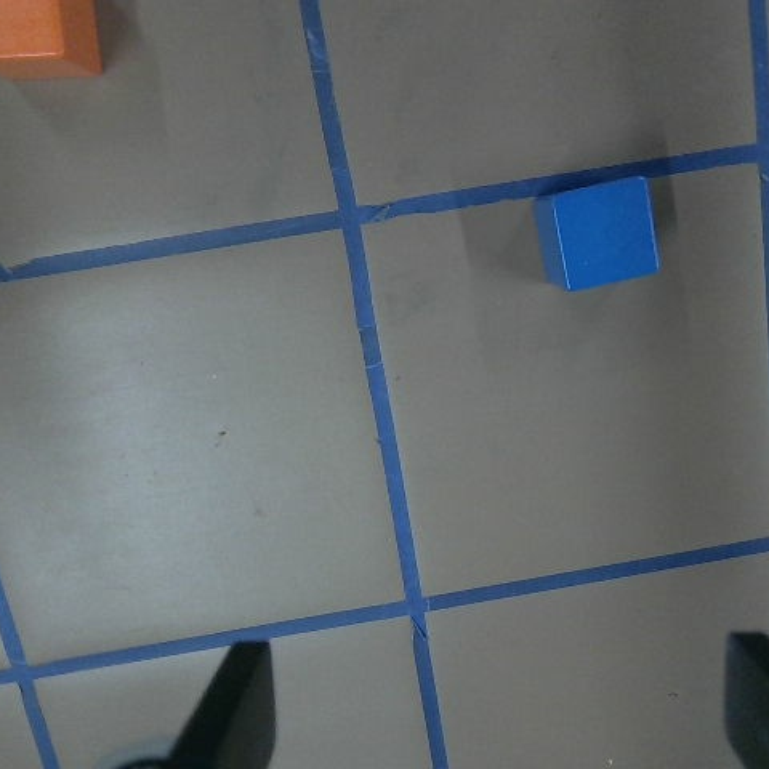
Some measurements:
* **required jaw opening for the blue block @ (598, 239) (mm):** 58
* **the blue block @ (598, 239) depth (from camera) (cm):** 38
